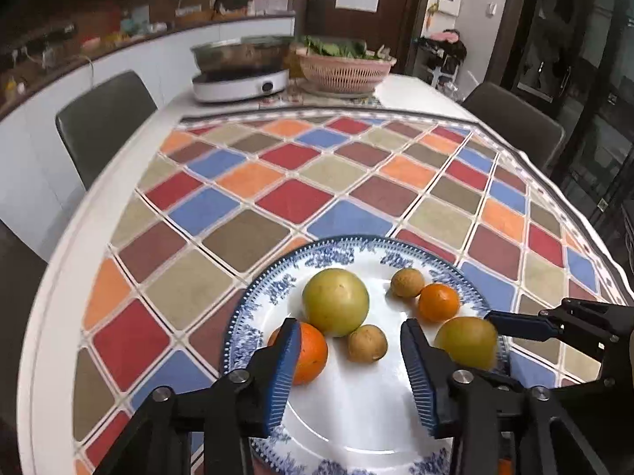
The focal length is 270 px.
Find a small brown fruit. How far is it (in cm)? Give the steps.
Position in the image: (366, 343)
Endpoints: (346, 344), (387, 344)
Apparent span = 387 − 346 = 41 px
True span ≈ 2.7 cm
Distance from the camera = focal length × true span ÷ apparent span = 270 × 2.7 ÷ 41 = 17.8 cm
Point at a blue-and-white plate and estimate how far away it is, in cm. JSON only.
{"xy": [354, 473], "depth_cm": 12.7}
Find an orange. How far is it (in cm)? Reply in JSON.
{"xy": [311, 353], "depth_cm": 16.0}
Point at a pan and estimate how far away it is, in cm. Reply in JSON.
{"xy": [244, 54], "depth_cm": 42.5}
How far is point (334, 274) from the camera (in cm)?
18.3
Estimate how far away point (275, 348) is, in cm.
9.8
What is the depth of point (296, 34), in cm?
127.3
